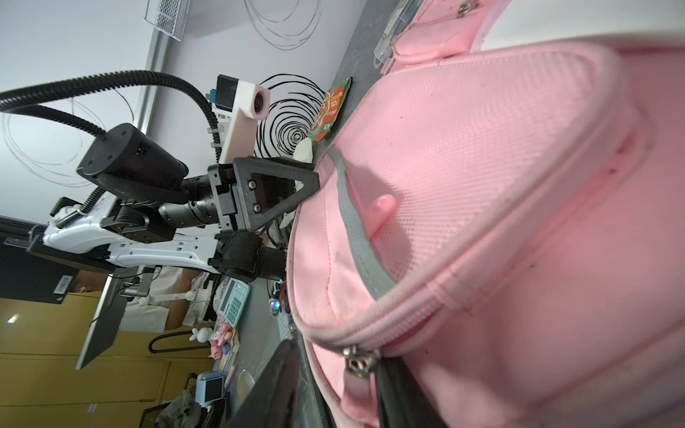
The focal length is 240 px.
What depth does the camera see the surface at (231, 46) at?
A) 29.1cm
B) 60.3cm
B)
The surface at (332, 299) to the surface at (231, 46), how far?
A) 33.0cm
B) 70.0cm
B)
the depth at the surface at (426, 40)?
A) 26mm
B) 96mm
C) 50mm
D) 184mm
D)
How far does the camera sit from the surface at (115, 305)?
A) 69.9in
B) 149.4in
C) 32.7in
C)
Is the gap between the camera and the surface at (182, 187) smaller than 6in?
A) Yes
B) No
B)
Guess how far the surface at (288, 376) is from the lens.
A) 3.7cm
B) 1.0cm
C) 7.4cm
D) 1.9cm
C)
